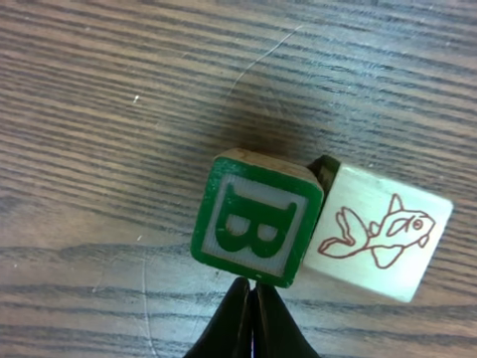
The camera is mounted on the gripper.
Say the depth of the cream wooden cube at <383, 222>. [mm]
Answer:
About 81 mm
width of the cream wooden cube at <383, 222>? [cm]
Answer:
About 3.0 cm
